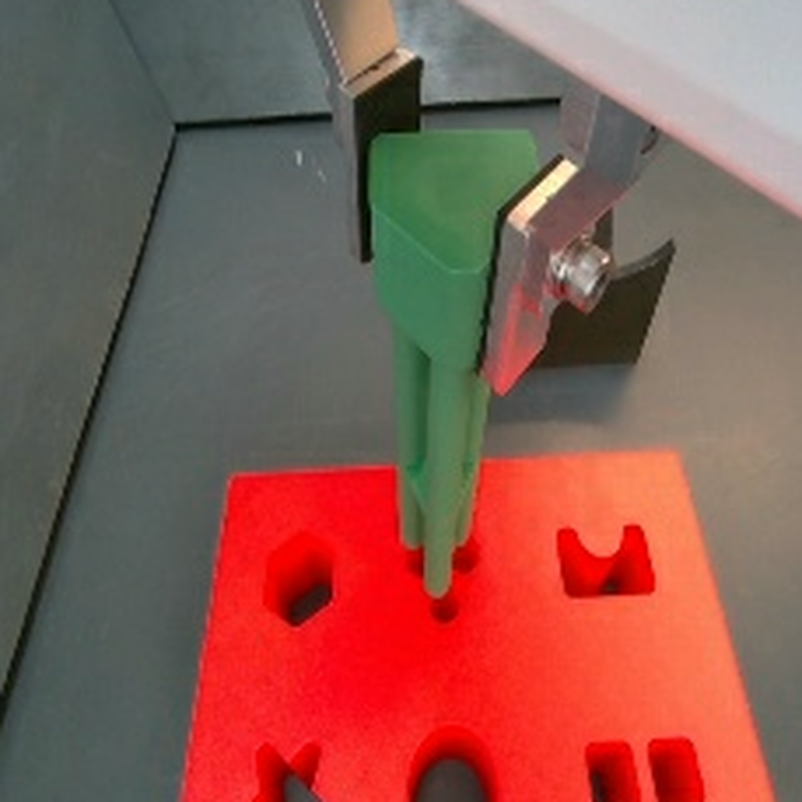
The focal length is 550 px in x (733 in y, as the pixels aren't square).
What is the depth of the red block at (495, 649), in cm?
23.6
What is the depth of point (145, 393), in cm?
37.1
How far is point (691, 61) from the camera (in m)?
0.06
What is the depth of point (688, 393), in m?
0.35
